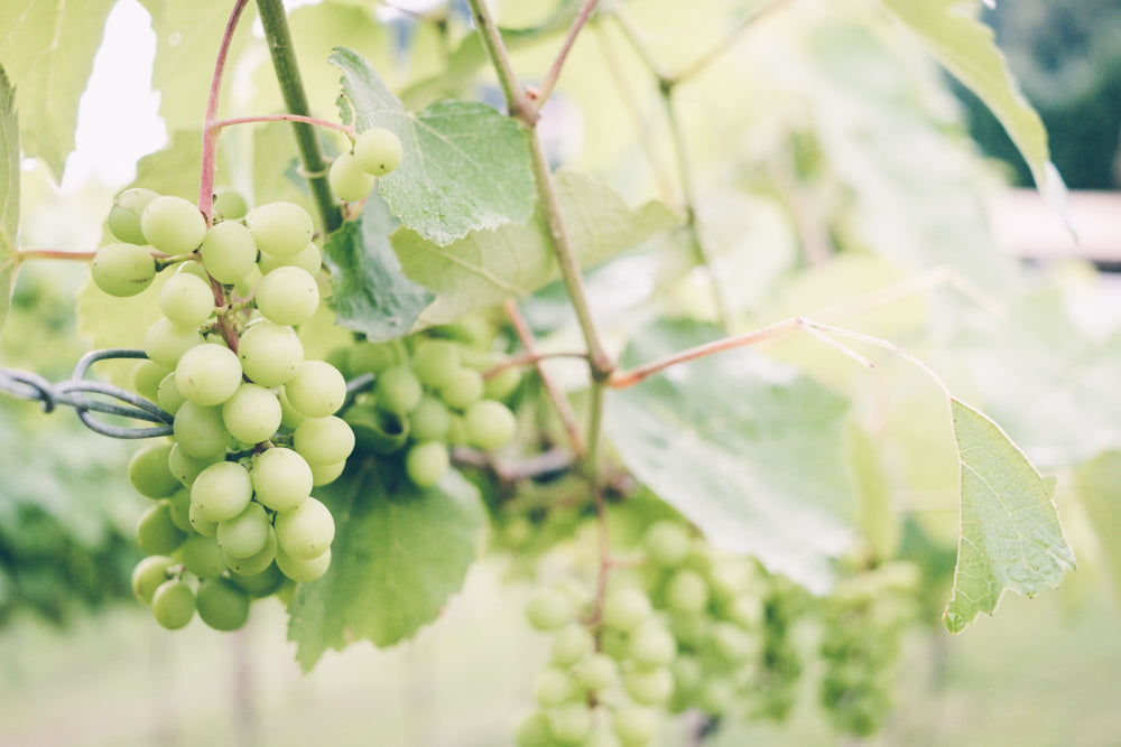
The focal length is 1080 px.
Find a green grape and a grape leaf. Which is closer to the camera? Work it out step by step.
Green grape: at (270, 353), depth ≈ 23.9 cm
Grape leaf: at (525, 248), depth ≈ 32.6 cm
Comparison: 23.9 < 32.6
Answer: green grape
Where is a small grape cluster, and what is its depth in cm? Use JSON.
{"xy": [228, 404], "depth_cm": 24.2}
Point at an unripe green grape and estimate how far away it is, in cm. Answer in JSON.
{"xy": [209, 374], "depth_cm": 23.2}
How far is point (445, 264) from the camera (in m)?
0.319
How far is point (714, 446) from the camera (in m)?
0.423
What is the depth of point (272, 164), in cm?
30.5
